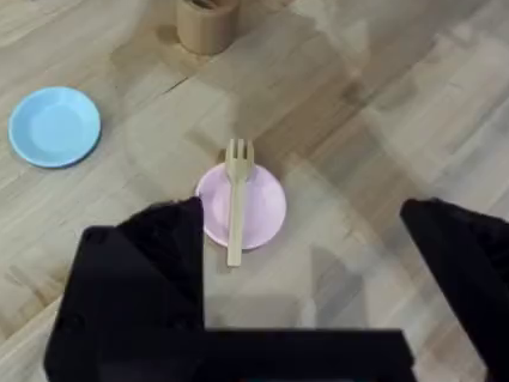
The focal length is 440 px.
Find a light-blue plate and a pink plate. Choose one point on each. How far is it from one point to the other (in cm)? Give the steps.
Light-blue plate: pixel (55, 127), depth ~ 39.3 cm
Pink plate: pixel (259, 207), depth ~ 37.9 cm
Gap in the image plane ~ 19.5 cm
Depth gap = 39.3 - 37.9 = 1.4 cm
Distance = sqrt(gap in the image plane**2 + depth gap**2) = sqrt(19.5**2 + 1.4**2) = 19.6 cm
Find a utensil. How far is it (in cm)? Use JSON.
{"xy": [234, 200], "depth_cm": 37.6}
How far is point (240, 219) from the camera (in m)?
0.366
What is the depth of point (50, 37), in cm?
43.1
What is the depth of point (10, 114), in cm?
39.9
